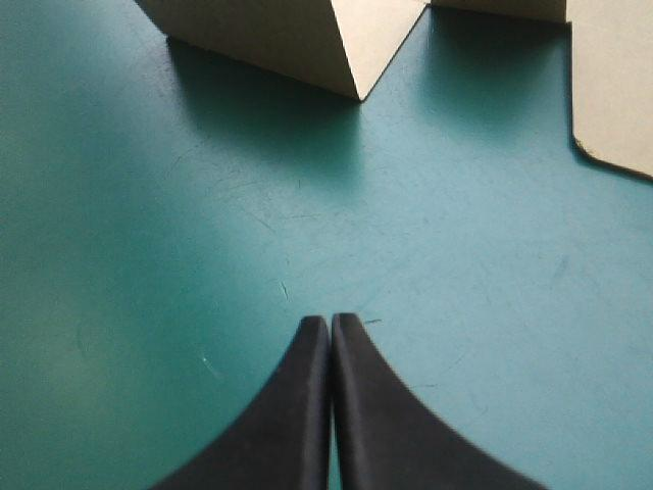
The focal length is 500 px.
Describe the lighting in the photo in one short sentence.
The lighting is uneven, with soft shadows near the upright pieces and a dimmer left side.

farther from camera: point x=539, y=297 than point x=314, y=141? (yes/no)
No.

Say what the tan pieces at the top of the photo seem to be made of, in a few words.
cardboard or thin wood fiberboard

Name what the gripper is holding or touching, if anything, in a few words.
nothing visible

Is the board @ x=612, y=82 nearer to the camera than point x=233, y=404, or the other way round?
Point x=233, y=404.

